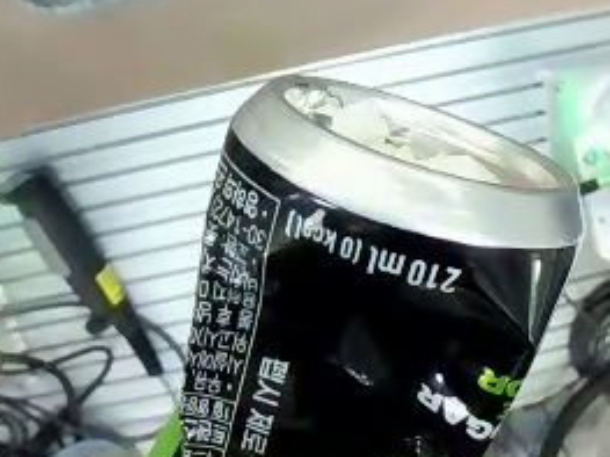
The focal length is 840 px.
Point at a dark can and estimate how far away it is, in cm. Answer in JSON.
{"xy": [390, 244], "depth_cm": 9.5}
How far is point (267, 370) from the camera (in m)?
0.103
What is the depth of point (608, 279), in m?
0.895
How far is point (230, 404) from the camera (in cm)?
10.6
